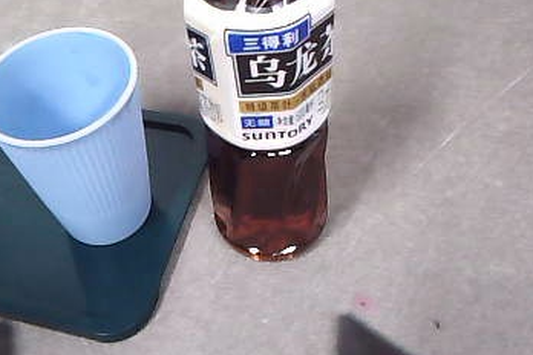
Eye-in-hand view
From the camera's view, which way would the cup have to be slid to move it toward the gripper, left or right?
(A) right
(B) left
=> (A)
Would pushing the cup toward the gripper mean moving it rightward in the camera's view?
(A) yes
(B) no
=> (A)
